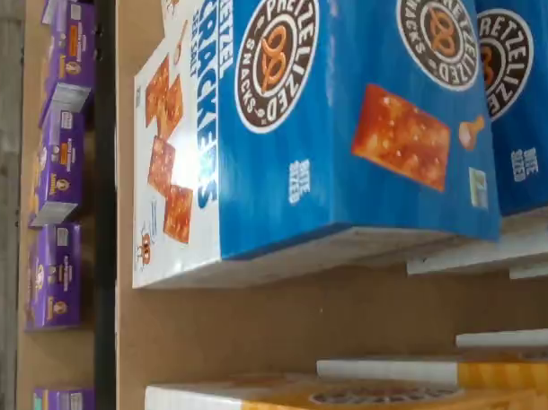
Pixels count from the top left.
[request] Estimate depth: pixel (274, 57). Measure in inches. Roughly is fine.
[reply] 8 inches
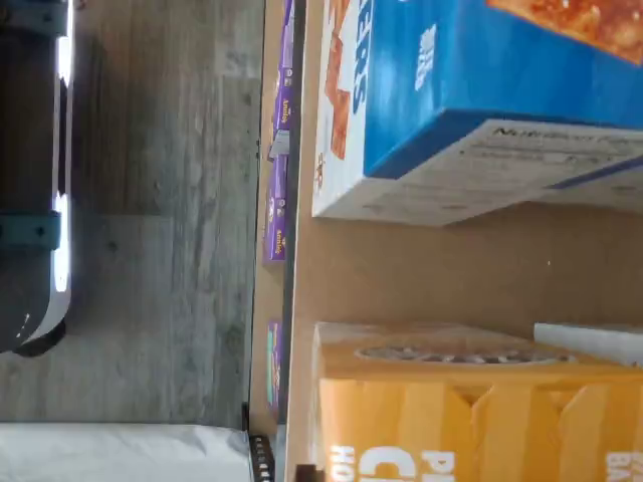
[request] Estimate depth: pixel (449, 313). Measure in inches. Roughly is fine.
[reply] 13 inches
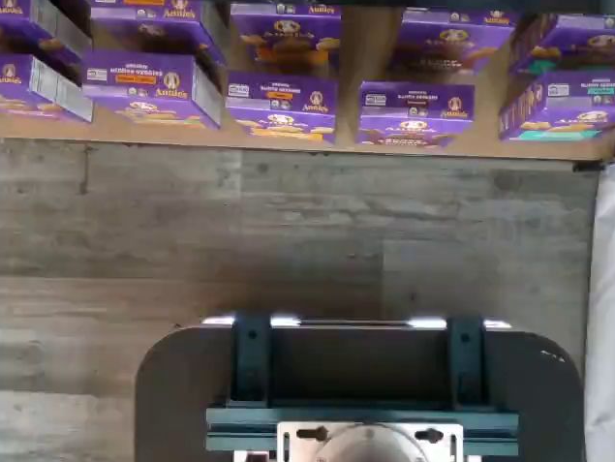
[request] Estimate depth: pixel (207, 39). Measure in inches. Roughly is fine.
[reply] 31 inches
